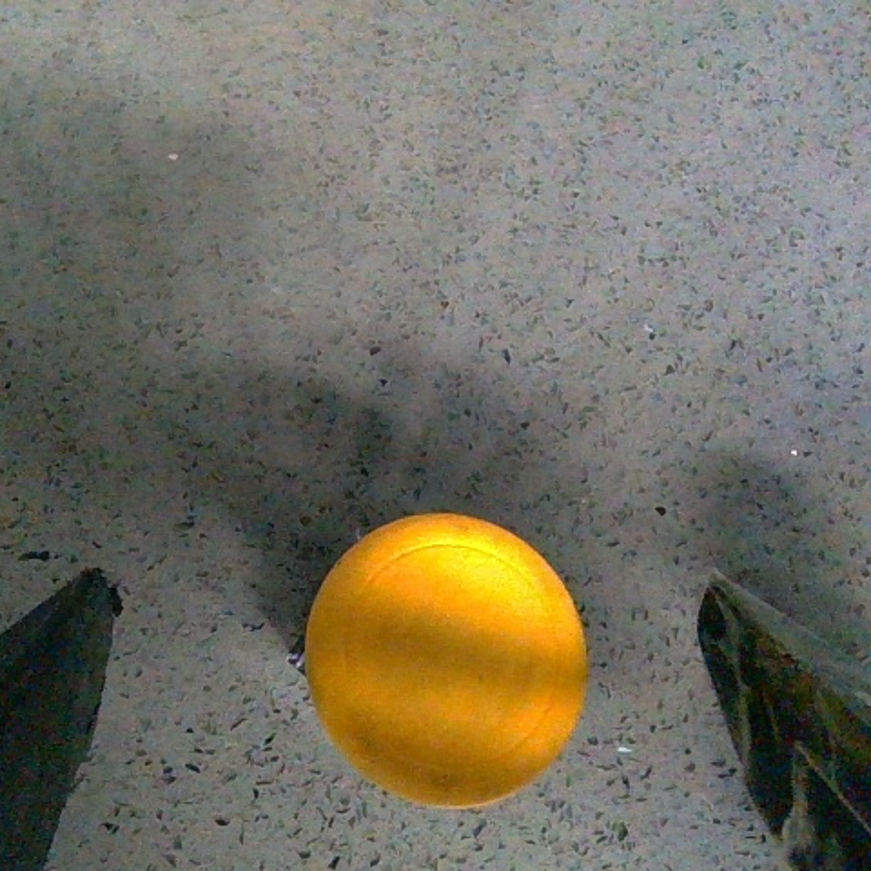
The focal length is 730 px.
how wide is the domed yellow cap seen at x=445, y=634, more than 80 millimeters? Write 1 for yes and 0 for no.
0
